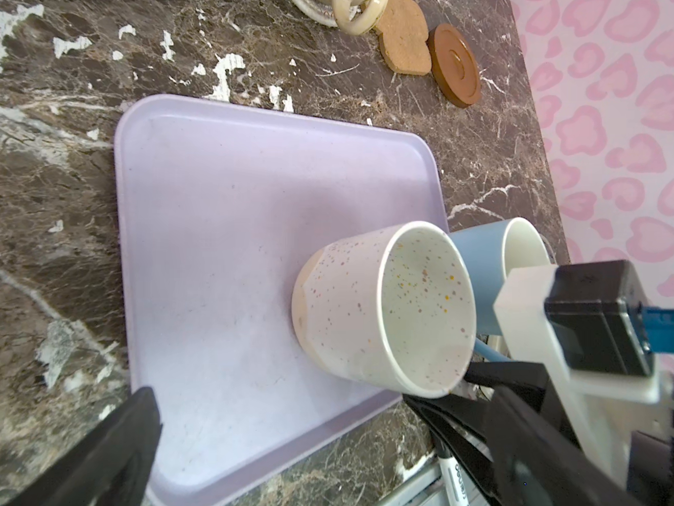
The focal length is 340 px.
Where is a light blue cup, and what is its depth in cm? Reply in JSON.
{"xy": [501, 246], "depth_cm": 23.8}
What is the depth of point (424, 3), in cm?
46.7
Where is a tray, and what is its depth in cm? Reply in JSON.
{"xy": [245, 187], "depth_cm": 24.4}
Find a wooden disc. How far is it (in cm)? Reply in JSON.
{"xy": [452, 59], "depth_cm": 46.7}
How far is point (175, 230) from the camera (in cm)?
20.9
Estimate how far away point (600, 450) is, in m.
0.149
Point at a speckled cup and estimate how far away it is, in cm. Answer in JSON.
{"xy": [357, 329], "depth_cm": 19.2}
